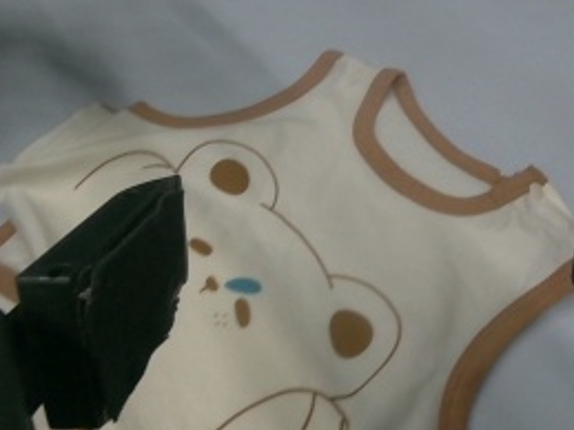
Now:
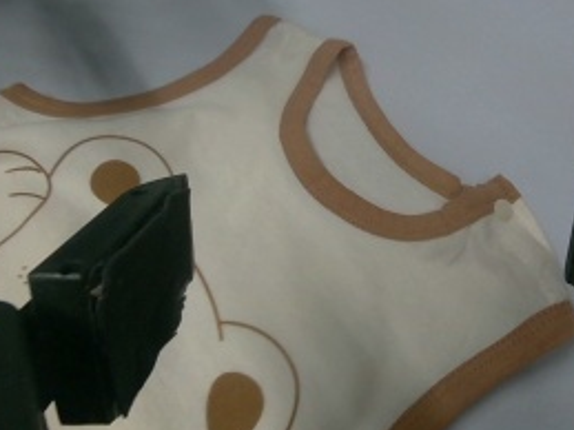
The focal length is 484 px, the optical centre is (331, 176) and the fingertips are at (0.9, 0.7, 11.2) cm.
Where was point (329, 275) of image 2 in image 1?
[407, 241]
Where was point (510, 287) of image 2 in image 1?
[548, 244]
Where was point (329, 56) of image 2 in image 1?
[385, 82]
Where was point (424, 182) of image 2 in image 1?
[472, 174]
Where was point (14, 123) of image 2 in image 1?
[143, 131]
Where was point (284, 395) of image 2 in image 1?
[388, 323]
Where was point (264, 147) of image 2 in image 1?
[343, 149]
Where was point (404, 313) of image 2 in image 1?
[469, 266]
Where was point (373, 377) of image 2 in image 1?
[453, 310]
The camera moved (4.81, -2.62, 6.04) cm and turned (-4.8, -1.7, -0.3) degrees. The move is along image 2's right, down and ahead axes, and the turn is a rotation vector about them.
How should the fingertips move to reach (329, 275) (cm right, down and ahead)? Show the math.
Same point in image 1: (407, 241)
Lens distortion: small
With the camera's turn undone = (407, 241) rotated by (4.8, 1.7, 0.3) degrees = (421, 201)
Disparity in x = 421 - 329 = 92 px
Pixels from centre = 421 - 331 = 90 px
Depth = (focal length × move right - pixels from centre × move ahead) / disparity = (484 × 4.81 - 90 × 6.04) / 92 = (2328.04 - 543.6) / 92 = 1784.44 / 92 = 19.4 cm
Right of the camera = (x - centre x) × depth / focal length = (329 - 331) × 19.4 / 484 = -0.1 cm
Down from the camera = (y - centre y) × depth / focal length = (275 - 176) × 19.4 / 484 = 4.0 cm
Offset = (right, down, depth) - fingertips = (-0.1, 4.0, 19.4) - (0.9, 0.7, 11.2) = (-1.0, 3.3, 8.2) cm
Between the fingers? no
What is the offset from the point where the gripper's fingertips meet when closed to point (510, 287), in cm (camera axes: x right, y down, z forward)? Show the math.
Same point in image 1: (548, 244)
Lens distortion: small
With the camera's turn undone = (548, 244) rotated by (4.8, 1.7, 0.3) degrees = (563, 205)
Disparity in y = 205 - 287 = -82 px
Pixels from centre = 205 - 176 = 29 px
Depth = (focal length × move down - pixels from centre × move ahead) / disparity = (484 × (-2.62) - 29 × 6.04) / (-82) = (-1268.08 - 175.16) / (-82) = -1443.24 / (-82) = 17.6 cm
Right of the camera = (x - centre x) × depth / focal length = (510 - 331) × 17.6 / 484 = 6.5 cm
Down from the camera = (y - centre y) × depth / focal length = (287 - 176) × 17.6 / 484 = 4.0 cm
Offset = (right, down, depth) - fingertips = (6.5, 4.0, 17.6) - (0.9, 0.7, 11.2) = (5.6, 3.3, 6.4) cm
Between the fingers? no
